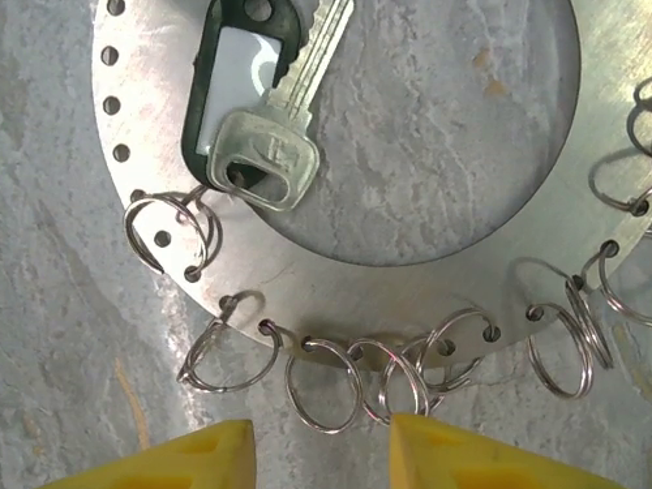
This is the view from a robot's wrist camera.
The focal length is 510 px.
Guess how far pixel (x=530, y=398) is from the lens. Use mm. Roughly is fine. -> 130 mm
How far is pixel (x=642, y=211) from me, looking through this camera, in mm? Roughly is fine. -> 122 mm
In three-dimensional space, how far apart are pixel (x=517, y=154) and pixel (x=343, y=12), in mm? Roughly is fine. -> 53 mm
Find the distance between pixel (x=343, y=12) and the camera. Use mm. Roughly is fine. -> 119 mm
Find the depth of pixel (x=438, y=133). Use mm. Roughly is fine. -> 122 mm
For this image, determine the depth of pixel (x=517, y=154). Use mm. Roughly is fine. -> 122 mm
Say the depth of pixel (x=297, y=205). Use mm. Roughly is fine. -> 126 mm
